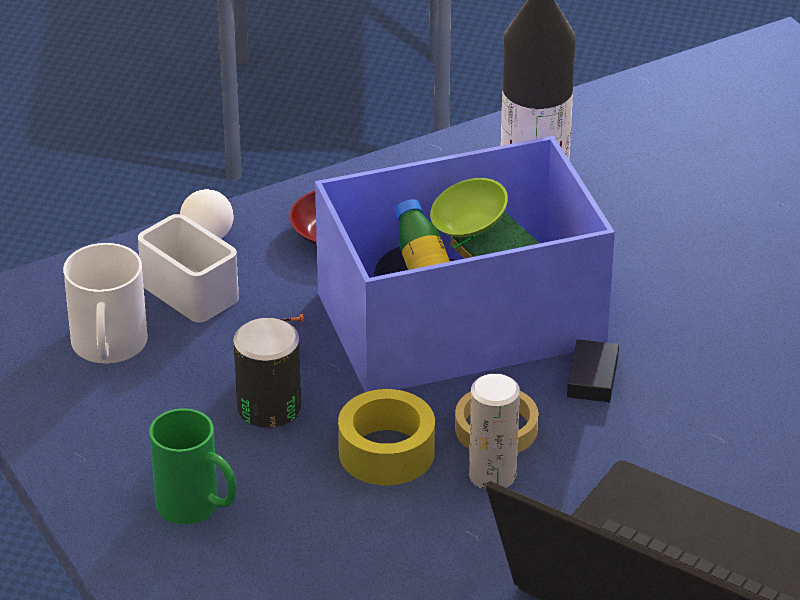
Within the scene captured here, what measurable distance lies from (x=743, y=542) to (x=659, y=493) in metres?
0.115

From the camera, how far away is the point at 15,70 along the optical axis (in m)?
4.975

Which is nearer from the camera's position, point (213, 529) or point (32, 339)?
point (213, 529)

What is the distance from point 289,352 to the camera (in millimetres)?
2878

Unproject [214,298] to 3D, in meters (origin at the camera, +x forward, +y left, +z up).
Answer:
(3.080, 0.223, 0.002)

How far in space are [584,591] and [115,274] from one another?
29.38 inches

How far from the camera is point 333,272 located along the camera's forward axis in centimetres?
302.3

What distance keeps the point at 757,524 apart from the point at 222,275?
0.716m

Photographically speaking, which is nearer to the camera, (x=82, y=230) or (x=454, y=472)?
(x=454, y=472)

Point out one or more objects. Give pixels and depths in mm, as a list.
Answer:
- mug [187,467]: 2764 mm
- ball [209,211]: 3162 mm

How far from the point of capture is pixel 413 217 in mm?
3008

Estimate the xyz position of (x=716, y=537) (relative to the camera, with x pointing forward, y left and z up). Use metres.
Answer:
(2.784, -0.344, -0.258)

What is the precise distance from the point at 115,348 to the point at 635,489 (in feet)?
2.097

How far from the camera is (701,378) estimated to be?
3007 millimetres

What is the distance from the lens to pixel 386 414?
2.922 meters

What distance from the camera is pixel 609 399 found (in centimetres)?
297.0

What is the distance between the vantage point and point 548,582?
267.9cm

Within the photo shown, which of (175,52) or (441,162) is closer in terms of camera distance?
(441,162)
